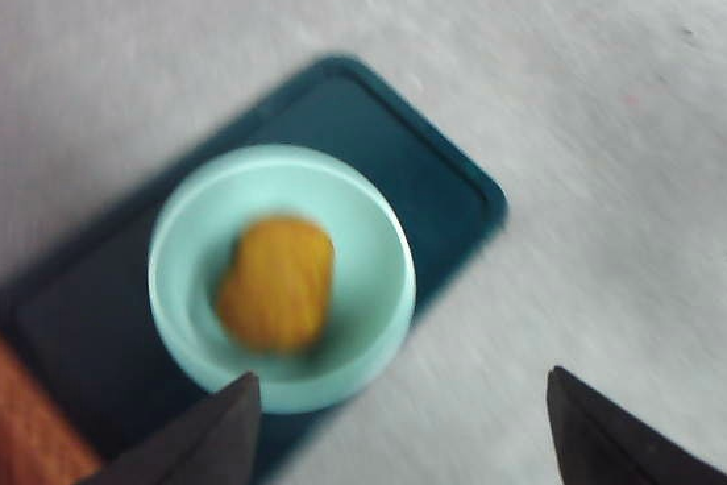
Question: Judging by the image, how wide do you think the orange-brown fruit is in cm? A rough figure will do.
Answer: 6

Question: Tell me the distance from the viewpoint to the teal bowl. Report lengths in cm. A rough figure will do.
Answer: 32

